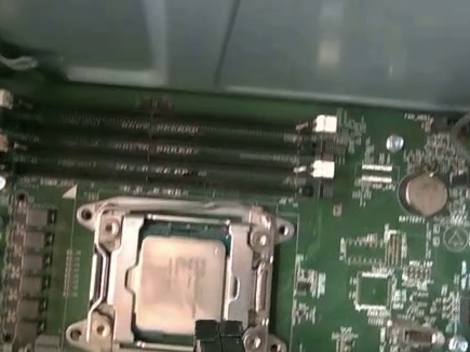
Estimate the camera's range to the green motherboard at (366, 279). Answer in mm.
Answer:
approximately 204 mm
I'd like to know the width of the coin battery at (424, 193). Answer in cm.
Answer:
approximately 2.1 cm
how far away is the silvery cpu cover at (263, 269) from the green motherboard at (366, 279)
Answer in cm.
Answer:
approximately 5.2 cm
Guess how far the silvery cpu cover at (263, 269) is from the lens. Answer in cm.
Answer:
approximately 19.7 cm
